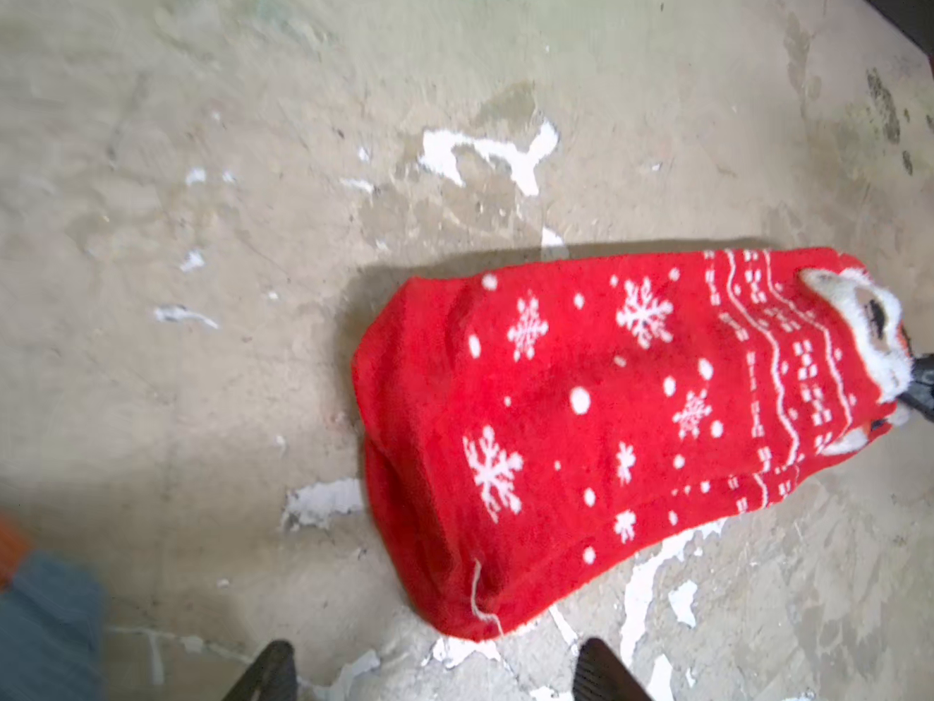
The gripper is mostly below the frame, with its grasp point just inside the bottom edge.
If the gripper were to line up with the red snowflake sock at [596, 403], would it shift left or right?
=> Right
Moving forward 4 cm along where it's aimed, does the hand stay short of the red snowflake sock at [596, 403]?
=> Yes
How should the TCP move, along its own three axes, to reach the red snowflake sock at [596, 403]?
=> 4.5 cm to the right, 2.4 cm up and 6.2 cm forward
